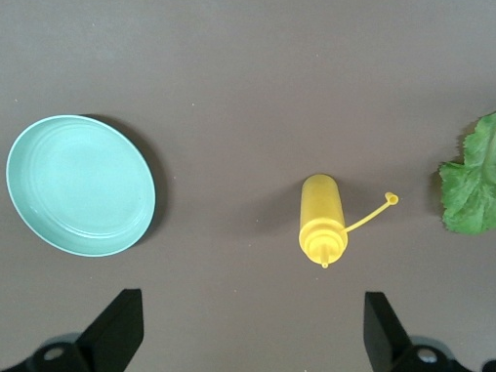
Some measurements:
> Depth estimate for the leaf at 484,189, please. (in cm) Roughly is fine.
The range from the camera to the leaf at 484,189 is 48 cm.
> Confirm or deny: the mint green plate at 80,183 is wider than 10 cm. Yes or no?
Yes
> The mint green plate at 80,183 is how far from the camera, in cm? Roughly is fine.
The mint green plate at 80,183 sits 51 cm from the camera.
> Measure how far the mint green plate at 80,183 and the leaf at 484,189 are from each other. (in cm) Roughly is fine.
As the crow flies, the mint green plate at 80,183 to the leaf at 484,189 is 53 cm.
